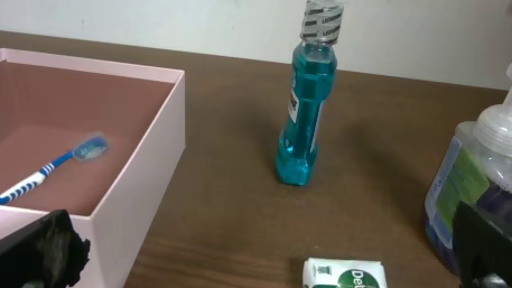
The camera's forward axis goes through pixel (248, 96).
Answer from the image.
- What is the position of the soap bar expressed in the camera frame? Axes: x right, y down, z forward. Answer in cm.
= 5.8, 12.1, 24.1
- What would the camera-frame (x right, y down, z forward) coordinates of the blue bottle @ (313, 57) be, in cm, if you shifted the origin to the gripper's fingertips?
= 5.3, -6.6, 20.5
